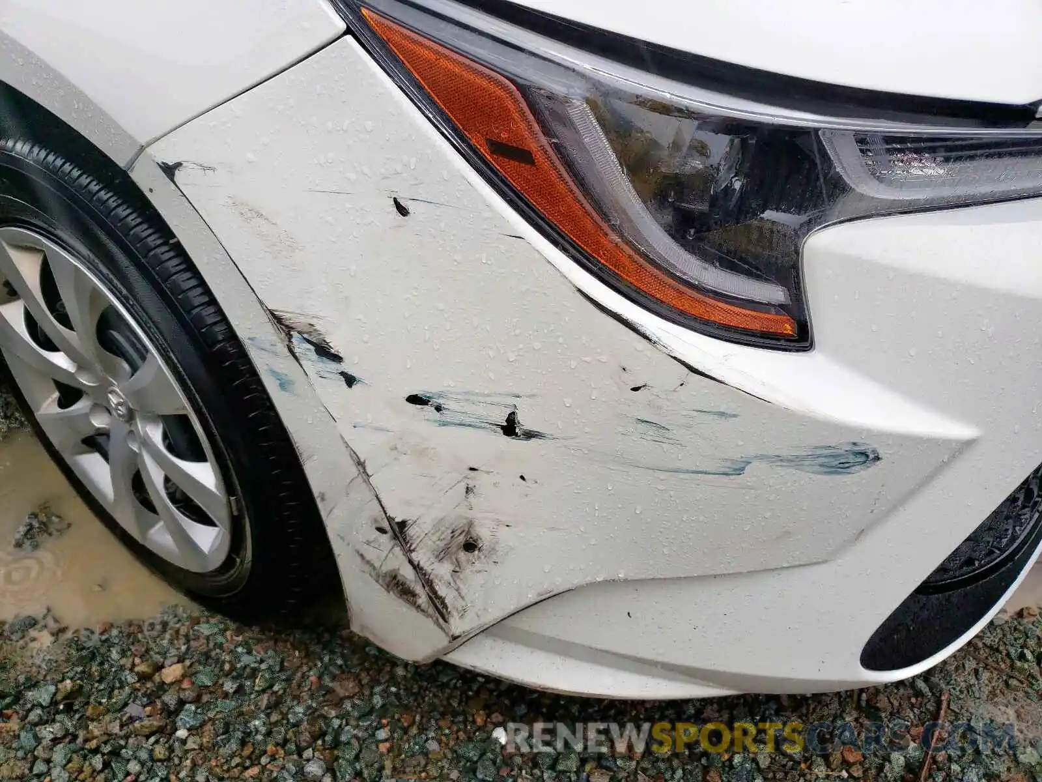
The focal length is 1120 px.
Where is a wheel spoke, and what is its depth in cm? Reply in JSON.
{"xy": [83, 312], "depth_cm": 116.5}
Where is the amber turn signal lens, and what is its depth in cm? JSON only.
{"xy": [546, 171], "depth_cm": 84.9}
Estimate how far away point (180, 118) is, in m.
0.924
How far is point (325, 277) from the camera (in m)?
0.921
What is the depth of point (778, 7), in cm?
82.0
